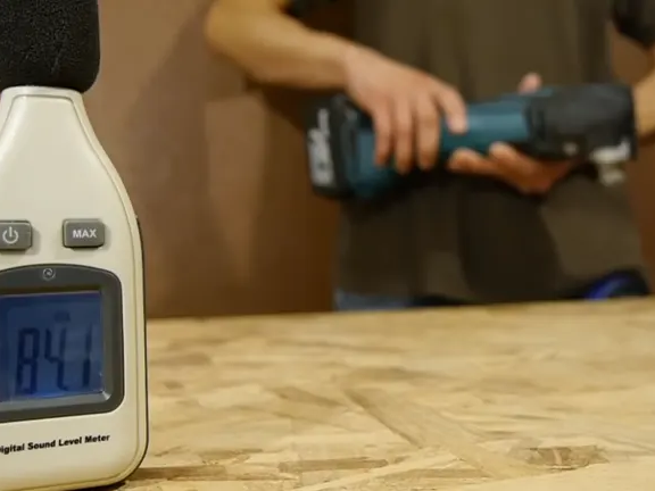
**Question:** In the real world which is larger: the power tool or the tool head?
**Answer:** the power tool

**Question:** Find the depth of the power tool. (in feet)
**Answer:** roughly 4.3 ft

**Question:** Would you say the tool head is wider than 0.1 ft?
**Answer:** yes

**Question:** Can you measure the power tool seen at [489, 124] to the tool head seen at [585, 124]? (in feet)
**Answer:** roughly 0.3 ft

**Question:** What distance separates the tool head from the camera? (in feet)
**Answer:** roughly 4.4 ft

